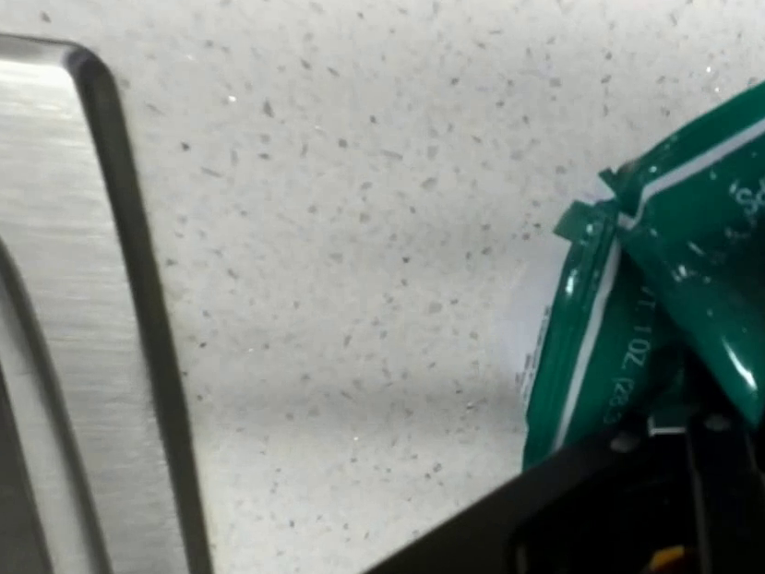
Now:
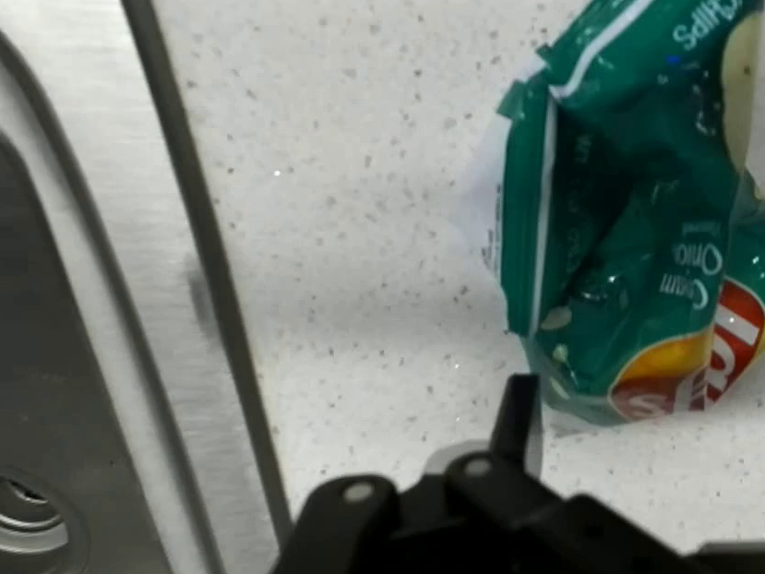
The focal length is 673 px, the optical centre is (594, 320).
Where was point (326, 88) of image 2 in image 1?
[310, 270]
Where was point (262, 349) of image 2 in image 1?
[219, 518]
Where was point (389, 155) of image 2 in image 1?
[371, 335]
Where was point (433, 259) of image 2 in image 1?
[408, 436]
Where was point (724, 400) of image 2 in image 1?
out of view
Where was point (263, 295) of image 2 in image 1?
[225, 465]
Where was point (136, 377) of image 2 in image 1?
[80, 542]
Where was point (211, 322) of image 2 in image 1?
[167, 492]
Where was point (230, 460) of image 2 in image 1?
out of view
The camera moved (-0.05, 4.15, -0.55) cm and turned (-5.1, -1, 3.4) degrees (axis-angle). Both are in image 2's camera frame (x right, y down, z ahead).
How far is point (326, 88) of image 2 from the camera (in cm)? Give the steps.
In image 1: (310, 270)
Lens distortion: small
Corrected for the turn = (310, 270) rotated by (5.1, 1, -3.4) degrees = (317, 227)
Parallax in y = 227 - 88 = 139 px
Pixels from centre = 227 - 320 = -93 px
Depth = (focal length * move down - pixels from centre * move ahead) / parallax = (673 * 4.15 - (-93) * (-0.55)) / 139 = (2792.95 - 51.15) / 139 = 2741.8 / 139 = 19.7 cm
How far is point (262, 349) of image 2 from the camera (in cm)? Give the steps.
In image 1: (219, 518)
Lens distortion: small
Corrected for the turn = (219, 518) rotated by (5.1, 1, -3.4) degrees = (253, 474)
Parallax in y = 474 - 349 = 125 px
Pixels from centre = 474 - 320 = 154 px
Depth = (focal length * move down - pixels from centre * move ahead) / parallax = (673 * 4.15 - 154 * (-0.55)) / 125 = (2792.95 - (-84.7)) / 125 = 2877.65 / 125 = 23.0 cm
